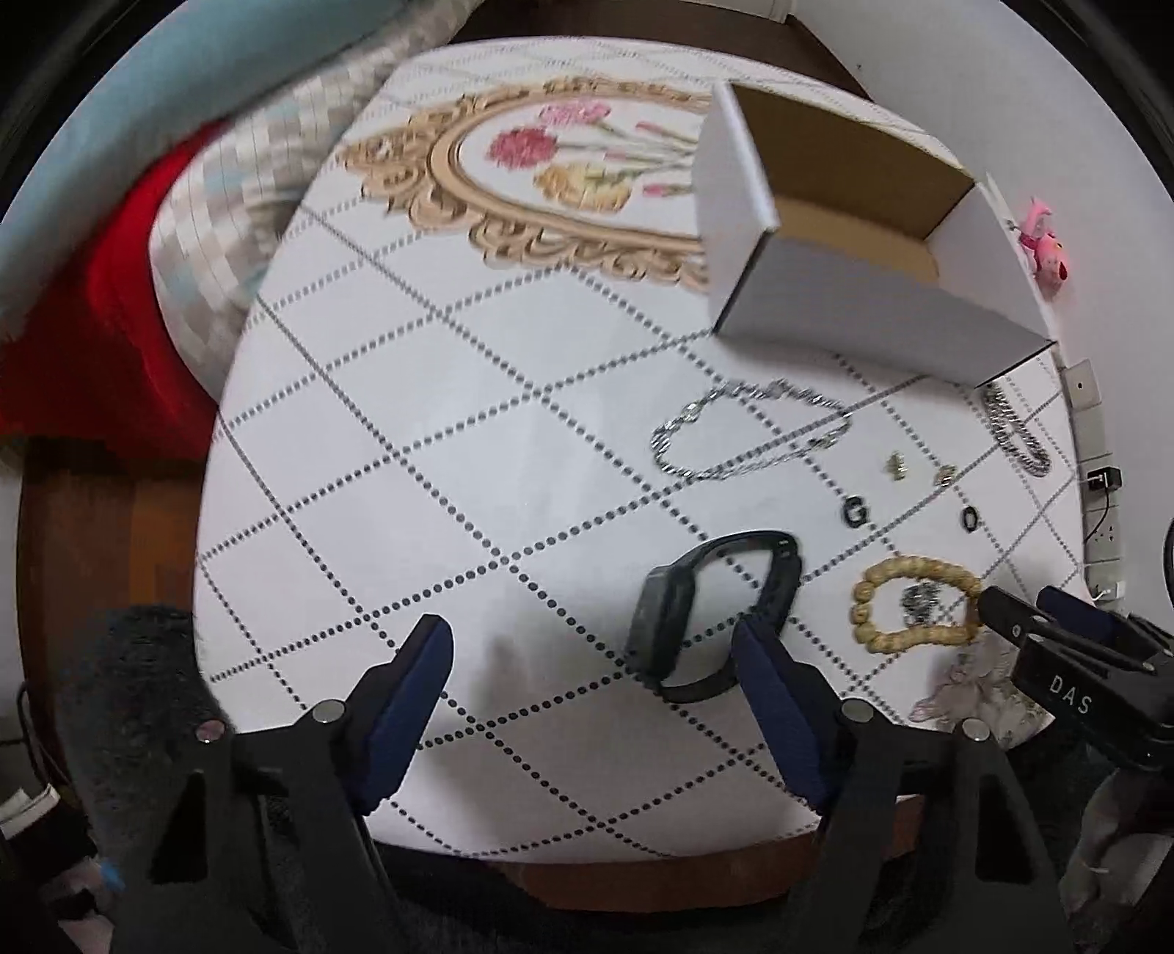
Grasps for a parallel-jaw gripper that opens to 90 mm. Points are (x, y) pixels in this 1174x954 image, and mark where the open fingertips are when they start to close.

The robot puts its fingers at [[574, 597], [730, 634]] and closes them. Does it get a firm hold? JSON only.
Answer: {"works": true}

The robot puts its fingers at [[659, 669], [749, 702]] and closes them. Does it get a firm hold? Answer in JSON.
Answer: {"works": false, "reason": "finger_hits_object"}

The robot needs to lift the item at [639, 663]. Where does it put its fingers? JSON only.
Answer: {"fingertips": [[605, 605], [702, 628]]}

